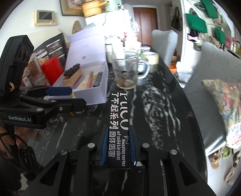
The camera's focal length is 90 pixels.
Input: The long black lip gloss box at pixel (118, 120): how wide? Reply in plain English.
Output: I'd estimate 2.5 cm.
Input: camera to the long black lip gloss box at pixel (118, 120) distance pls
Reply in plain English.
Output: Maybe 12.0 cm.
